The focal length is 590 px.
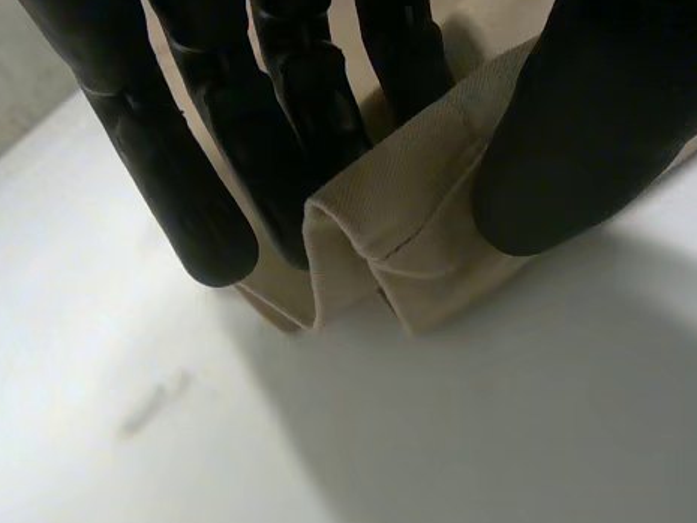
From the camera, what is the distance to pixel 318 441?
136 mm

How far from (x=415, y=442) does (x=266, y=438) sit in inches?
1.61

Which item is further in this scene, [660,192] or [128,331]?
[128,331]

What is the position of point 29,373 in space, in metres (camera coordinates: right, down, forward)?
(-0.128, 0.045, 0.239)

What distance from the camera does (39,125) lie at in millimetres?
640

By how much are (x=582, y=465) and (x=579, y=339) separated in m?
0.026

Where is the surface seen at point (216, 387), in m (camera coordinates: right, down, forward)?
(-0.037, 0.036, 0.167)

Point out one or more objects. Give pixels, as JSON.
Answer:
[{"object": "hem", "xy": [403, 233]}]

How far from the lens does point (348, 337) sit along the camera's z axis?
0.152 meters

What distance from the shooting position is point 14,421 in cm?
21.9

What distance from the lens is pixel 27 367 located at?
24.3cm

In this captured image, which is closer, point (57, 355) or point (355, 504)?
point (355, 504)

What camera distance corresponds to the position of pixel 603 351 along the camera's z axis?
11.5 cm

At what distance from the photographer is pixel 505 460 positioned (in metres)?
0.112

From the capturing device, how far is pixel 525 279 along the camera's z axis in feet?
0.443

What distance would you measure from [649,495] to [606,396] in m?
0.019

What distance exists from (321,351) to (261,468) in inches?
1.28

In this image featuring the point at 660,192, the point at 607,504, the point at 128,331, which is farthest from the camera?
the point at 128,331
